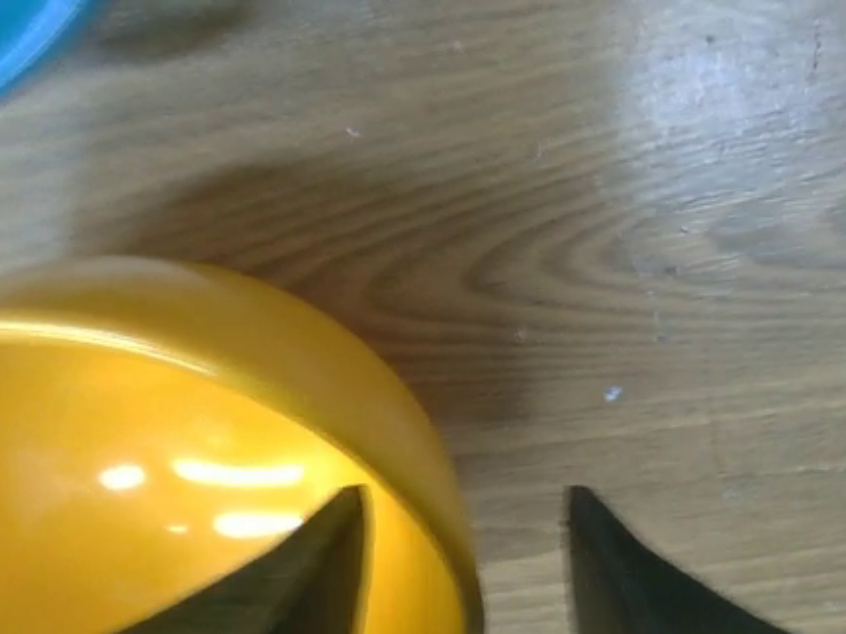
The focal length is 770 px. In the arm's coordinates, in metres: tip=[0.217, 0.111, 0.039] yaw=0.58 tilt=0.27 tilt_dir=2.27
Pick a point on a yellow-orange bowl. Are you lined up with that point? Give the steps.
Yellow-orange bowl: pixel (96, 431)
Spot straight below the gripper: (465, 506)
Gap right in the image ~ -0.074 m
Gap up in the image ~ 0.011 m
Image right, in the arm's axes = (cos(yaw), sin(yaw)) = (cos(0.58), sin(0.58)) = (0.836, 0.548)
Image up, in the arm's axes = (-sin(yaw), cos(yaw)) = (-0.548, 0.836)
Move = gap right * image right + gap up * image up = -0.074 * (0.836, 0.548) + 0.011 * (-0.548, 0.836) = (-0.068, -0.031) m
New position = tip + move = (0.217, 0.111) + (-0.068, -0.031) = (0.149, 0.080) m
Length of the move = sqrt((-0.068)**2 + (-0.031)**2) = 0.075 m
Lined up (within 0.02 m)? 0.075 >= 0.02, so no
